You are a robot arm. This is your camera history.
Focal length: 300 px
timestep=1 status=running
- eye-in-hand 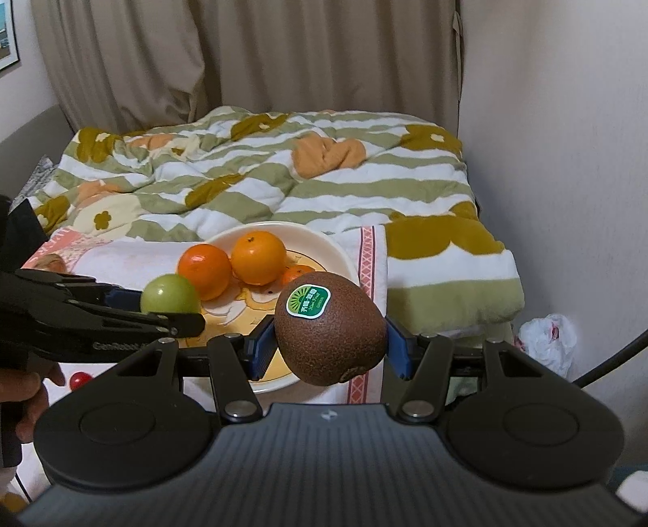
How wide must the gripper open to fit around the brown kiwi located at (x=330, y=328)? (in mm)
45
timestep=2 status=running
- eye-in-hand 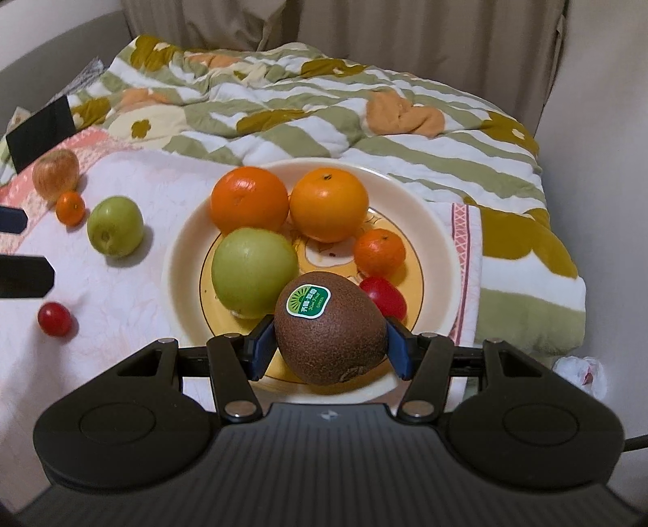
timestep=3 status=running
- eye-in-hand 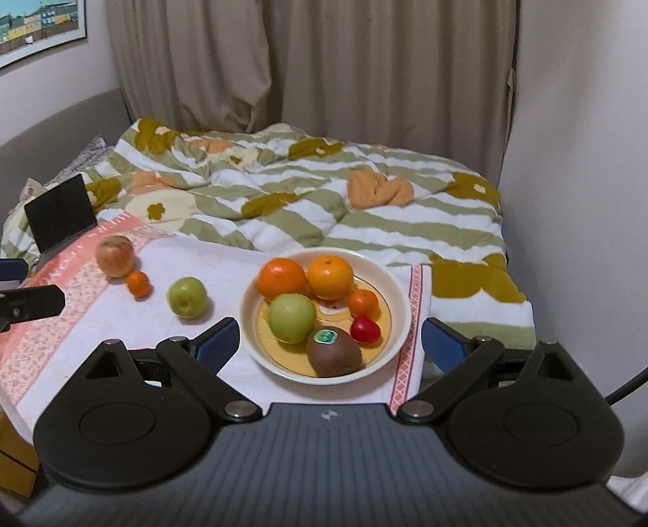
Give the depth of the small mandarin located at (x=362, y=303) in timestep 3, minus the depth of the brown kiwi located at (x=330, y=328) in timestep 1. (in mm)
231
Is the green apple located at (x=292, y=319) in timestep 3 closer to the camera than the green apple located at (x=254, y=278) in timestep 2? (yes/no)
No.
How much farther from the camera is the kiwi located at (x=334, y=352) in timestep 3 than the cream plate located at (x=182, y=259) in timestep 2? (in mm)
84
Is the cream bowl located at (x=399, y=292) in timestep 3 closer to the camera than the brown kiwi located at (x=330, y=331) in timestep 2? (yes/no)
No.
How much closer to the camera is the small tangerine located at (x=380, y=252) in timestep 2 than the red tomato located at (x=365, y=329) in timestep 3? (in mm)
122
